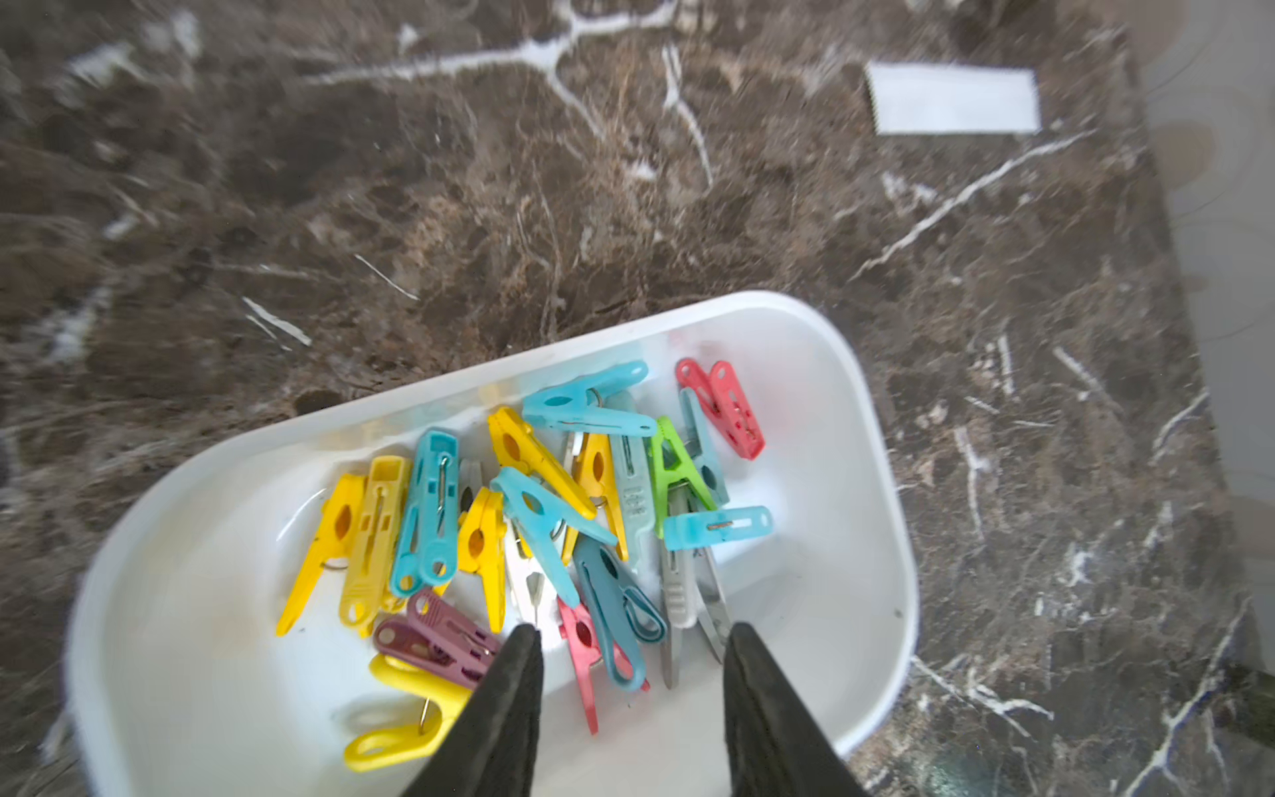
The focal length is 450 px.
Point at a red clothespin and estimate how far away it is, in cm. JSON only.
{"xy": [714, 386], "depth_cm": 19.6}
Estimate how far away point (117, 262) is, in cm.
15.7
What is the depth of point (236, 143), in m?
0.170
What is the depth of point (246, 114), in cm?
17.1
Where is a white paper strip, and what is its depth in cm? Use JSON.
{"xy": [927, 97], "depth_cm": 28.8}
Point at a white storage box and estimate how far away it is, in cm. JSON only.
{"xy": [210, 707], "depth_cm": 12.8}
